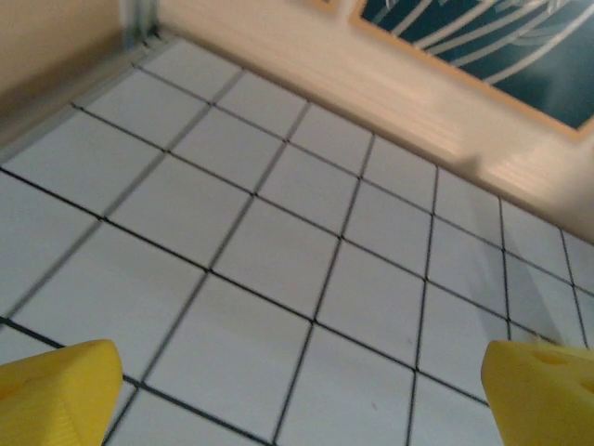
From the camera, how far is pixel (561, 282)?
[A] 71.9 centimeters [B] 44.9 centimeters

B

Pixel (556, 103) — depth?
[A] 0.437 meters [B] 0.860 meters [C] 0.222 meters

A

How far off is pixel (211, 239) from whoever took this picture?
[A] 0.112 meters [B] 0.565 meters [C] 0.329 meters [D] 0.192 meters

C

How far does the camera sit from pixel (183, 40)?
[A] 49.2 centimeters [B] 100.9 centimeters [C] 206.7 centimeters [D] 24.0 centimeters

A

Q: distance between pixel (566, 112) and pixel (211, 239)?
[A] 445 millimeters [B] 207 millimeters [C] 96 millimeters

A

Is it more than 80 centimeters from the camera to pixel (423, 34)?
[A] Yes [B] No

B

